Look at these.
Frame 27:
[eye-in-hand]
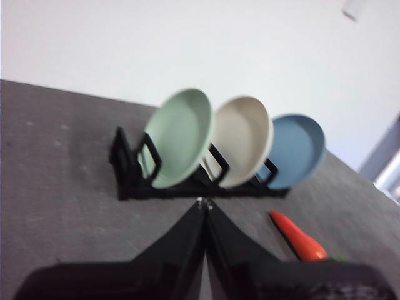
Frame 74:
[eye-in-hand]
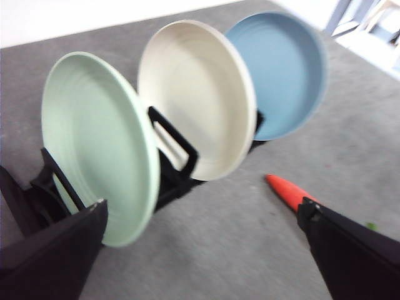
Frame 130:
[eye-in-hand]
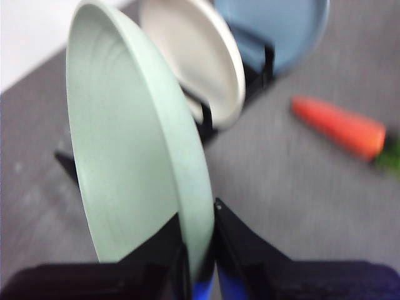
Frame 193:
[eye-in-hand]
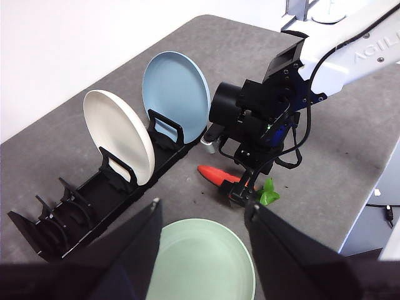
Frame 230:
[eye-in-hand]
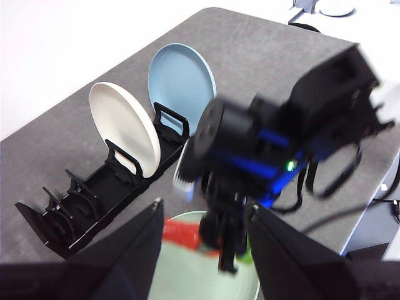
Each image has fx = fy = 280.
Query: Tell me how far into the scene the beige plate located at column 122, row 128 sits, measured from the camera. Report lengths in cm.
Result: About 58.4 cm.
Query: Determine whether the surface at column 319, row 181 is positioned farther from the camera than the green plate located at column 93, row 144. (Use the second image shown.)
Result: yes
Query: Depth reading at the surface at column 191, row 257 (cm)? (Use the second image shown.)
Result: Looks like 35.6 cm.
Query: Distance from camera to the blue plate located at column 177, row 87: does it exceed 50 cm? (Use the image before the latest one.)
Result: yes
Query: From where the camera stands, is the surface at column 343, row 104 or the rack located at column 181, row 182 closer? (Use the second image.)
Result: The rack located at column 181, row 182 is closer.
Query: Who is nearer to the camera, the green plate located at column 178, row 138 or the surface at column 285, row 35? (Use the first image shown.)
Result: The green plate located at column 178, row 138.
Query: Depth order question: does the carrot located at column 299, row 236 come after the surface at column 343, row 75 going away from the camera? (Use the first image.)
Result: no
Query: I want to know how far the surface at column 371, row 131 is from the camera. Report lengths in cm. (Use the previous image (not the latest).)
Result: 63.3 cm.
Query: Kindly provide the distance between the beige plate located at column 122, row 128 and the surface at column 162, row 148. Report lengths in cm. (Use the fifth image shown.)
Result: About 10.7 cm.
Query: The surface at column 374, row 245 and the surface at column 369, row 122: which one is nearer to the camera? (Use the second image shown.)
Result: The surface at column 374, row 245, it seems.
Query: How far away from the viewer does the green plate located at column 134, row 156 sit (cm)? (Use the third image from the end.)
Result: The camera is 18.5 cm from the green plate located at column 134, row 156.
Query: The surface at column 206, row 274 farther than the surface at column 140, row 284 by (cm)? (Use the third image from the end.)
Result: Close to 4.7 cm.
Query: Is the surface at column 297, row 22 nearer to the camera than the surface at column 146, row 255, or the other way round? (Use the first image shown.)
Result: The surface at column 146, row 255 is nearer the lens.
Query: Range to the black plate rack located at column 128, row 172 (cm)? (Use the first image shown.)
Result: It's about 45.6 cm away.
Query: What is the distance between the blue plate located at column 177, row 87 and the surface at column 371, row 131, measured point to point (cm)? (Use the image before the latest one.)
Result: Roughly 44.0 cm.
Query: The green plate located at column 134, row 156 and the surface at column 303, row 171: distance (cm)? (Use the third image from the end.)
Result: Around 28.5 cm, point to point.
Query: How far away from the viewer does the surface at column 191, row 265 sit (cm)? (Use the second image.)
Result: Maybe 34.9 cm.
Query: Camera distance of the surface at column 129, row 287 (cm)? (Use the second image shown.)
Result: Its depth is about 32.2 cm.
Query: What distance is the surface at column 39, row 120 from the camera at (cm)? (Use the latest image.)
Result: Maybe 78.2 cm.
